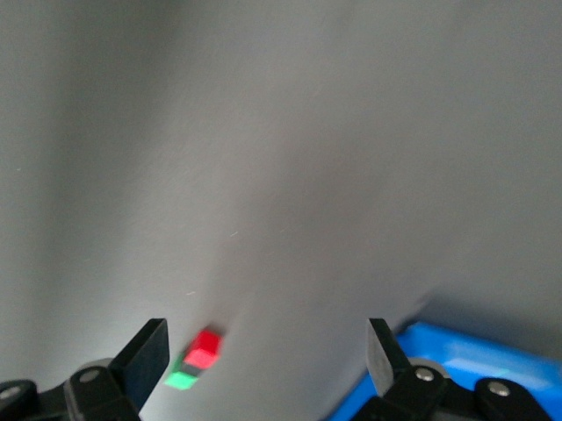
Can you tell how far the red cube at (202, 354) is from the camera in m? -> 0.501
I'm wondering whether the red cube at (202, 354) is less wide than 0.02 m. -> No.
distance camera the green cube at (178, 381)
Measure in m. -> 0.545
